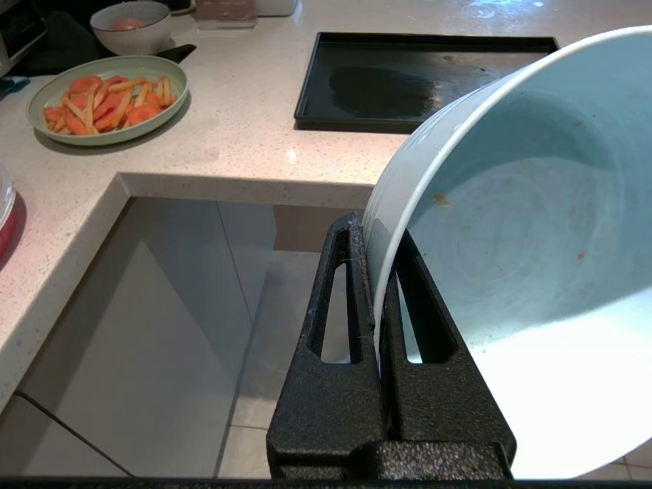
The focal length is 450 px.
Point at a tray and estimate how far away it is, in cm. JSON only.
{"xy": [384, 79], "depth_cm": 61.8}
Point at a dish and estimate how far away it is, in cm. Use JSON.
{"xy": [130, 66], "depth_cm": 61.9}
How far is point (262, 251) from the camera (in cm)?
121.1
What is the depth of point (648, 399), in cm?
18.7
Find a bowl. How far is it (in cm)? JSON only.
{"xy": [145, 39], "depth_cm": 62.5}
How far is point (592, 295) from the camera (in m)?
0.214
